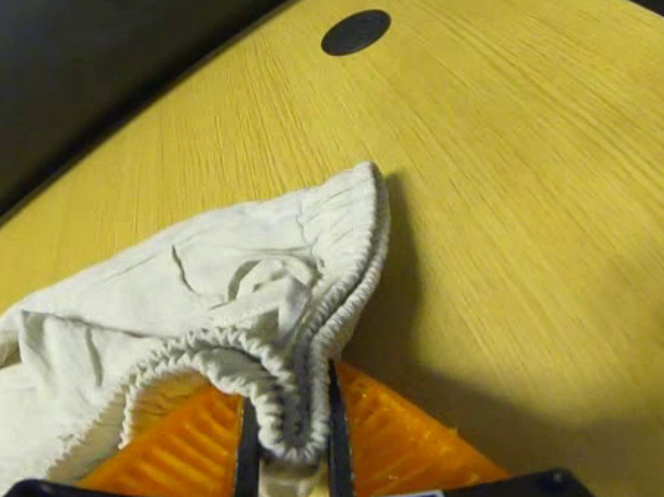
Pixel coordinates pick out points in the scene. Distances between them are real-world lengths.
The Euclidean distance from point (24, 177) to point (39, 397) measures 32.4 centimeters.
The range from the camera to point (526, 272) is 16.9 centimeters.
Taking depth into account, point (526, 272) and point (81, 246) are 31.0 centimeters apart.
Between point (81, 246) and point (523, 241), the one that comes first in depth is point (523, 241).
The distance from the camera to point (39, 397) comes out to 23.0 centimeters.
The estimated depth of point (641, 144) from the camera is 16.6 centimeters.
The camera is separated from point (171, 138) by 34.8 centimeters.
As far as I can tell, point (24, 177) is 43.4 centimeters from the camera.
